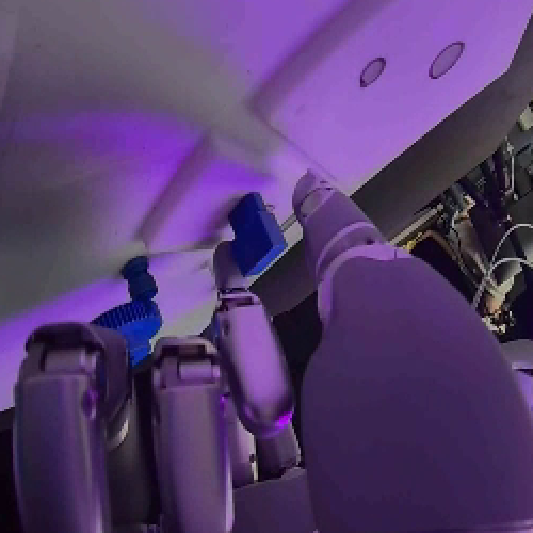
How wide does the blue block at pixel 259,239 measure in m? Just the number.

0.022

